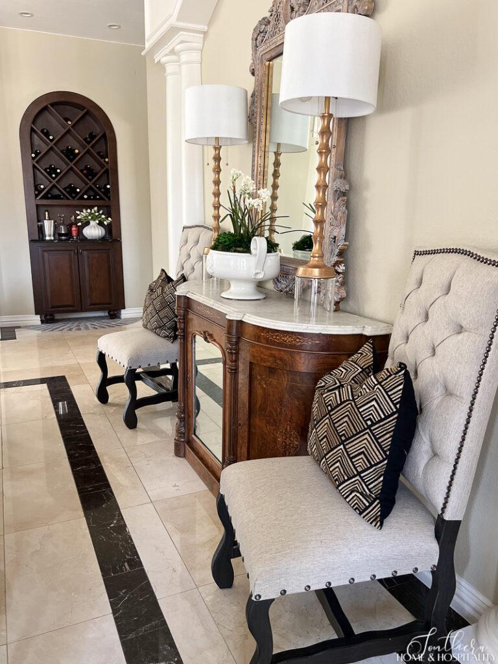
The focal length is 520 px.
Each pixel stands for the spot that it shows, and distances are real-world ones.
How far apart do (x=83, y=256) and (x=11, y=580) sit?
4812mm

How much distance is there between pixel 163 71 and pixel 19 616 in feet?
13.0

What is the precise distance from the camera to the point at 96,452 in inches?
118

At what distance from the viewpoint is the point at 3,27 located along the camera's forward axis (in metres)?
5.52

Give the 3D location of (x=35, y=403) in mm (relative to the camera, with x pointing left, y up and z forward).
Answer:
(1555, -517, 3752)

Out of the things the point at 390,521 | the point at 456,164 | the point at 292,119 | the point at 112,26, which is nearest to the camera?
the point at 390,521

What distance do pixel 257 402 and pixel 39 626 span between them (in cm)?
109

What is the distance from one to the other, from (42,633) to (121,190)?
5.51 meters

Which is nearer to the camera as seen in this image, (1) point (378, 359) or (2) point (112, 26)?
(1) point (378, 359)

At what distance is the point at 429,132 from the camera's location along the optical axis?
1.84m

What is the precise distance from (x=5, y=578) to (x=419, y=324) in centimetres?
177

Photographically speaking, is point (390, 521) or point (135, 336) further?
point (135, 336)

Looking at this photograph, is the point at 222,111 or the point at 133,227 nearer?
the point at 222,111

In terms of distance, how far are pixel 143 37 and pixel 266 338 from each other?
5.15 metres

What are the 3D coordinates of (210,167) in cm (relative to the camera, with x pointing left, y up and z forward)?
(28, 117, 368)

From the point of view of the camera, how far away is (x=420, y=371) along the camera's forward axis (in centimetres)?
153

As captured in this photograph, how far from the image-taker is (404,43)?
1908 millimetres

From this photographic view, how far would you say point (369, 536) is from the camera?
1.39 metres

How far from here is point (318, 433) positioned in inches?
65.1

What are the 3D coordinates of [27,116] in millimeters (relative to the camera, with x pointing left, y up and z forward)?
(2490, 2424, 5797)

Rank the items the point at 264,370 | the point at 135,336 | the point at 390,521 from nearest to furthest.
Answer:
the point at 390,521 < the point at 264,370 < the point at 135,336

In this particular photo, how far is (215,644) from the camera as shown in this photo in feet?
5.45

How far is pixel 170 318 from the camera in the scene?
3422 millimetres
